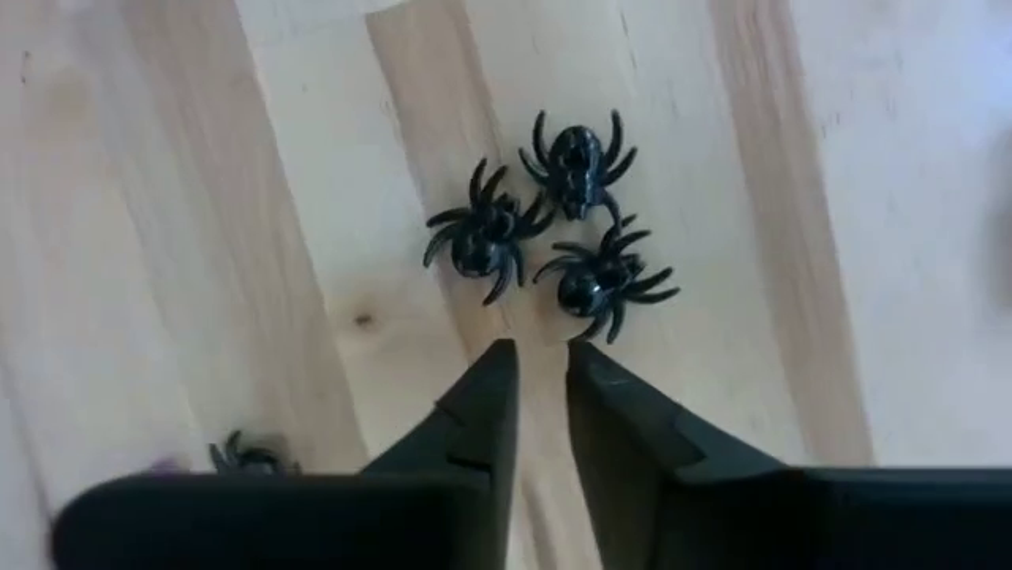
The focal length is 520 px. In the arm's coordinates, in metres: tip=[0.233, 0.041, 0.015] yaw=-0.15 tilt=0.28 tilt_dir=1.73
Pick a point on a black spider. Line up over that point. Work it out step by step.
Black spider: pixel (486, 230)
Going straight down, the gripper lands at: (552, 349)
Gap right in the image ~ -0.017 m
Gap up in the image ~ 0.031 m
Image right, in the arm's axes = (cos(yaw), sin(yaw)) = (cos(-0.15), sin(-0.15)) = (0.989, -0.149)
Image up, in the arm's axes = (-sin(yaw), cos(yaw)) = (0.149, 0.989)
Move = gap right * image right + gap up * image up = -0.017 * (0.989, -0.149) + 0.031 * (0.149, 0.989) = (-0.012, 0.033) m
Goal = tip + move = (0.233, 0.041) + (-0.012, 0.033) = (0.221, 0.074) m
Length of the move = sqrt((-0.012)**2 + 0.033**2) = 0.035 m
Lined up already (within 0.02 m)? 0.035 >= 0.02, so no
